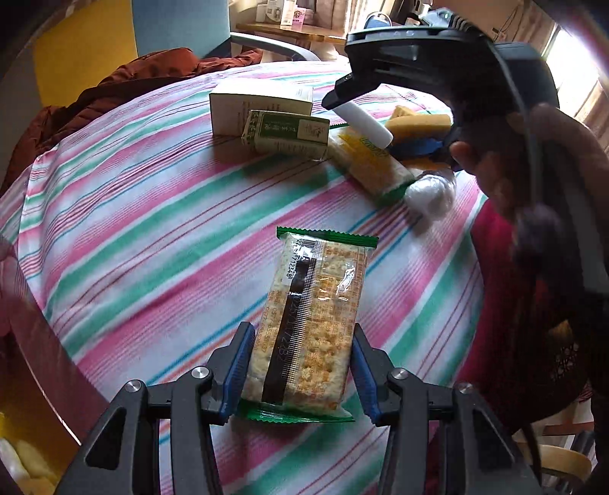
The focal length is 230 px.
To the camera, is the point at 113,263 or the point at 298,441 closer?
the point at 298,441

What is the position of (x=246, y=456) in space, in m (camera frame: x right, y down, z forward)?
(-0.033, 0.119, 0.109)

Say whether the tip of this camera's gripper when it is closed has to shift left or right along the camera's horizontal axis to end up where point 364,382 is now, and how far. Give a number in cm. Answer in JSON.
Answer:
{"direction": "right", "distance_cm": 2.5}

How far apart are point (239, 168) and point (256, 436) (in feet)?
0.731

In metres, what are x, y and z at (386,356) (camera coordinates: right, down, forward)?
(0.036, 0.037, 0.087)

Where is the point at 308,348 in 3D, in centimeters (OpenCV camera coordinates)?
(0.4, 3.7, 10.1)

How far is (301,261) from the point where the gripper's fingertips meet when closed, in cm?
3.9

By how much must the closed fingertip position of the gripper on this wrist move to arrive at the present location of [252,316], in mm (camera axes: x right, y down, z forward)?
(-30, -2, 18)

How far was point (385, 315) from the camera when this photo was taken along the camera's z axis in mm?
166

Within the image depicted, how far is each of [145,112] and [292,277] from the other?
0.355 m

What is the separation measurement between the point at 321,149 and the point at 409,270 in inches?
5.50

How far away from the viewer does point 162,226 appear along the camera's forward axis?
0.548ft

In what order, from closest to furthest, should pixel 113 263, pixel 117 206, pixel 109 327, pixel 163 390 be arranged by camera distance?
pixel 163 390, pixel 109 327, pixel 113 263, pixel 117 206

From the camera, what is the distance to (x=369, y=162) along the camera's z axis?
21.1 centimetres

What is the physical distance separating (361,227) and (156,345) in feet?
0.608

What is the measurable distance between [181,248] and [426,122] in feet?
0.820

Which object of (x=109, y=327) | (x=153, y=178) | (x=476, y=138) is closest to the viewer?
(x=476, y=138)

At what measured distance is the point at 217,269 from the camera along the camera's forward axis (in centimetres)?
15.9

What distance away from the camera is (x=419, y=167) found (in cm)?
20.5

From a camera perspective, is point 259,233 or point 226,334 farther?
point 259,233

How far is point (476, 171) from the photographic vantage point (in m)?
0.103

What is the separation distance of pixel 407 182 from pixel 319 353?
0.192 metres

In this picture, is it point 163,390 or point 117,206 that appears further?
point 117,206

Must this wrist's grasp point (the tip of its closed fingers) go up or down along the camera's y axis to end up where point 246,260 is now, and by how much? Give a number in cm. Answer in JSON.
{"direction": "up", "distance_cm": 3.9}

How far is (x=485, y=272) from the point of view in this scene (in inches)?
7.76

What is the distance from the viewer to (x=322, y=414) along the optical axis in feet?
0.287

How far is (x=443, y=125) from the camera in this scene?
0.548 ft
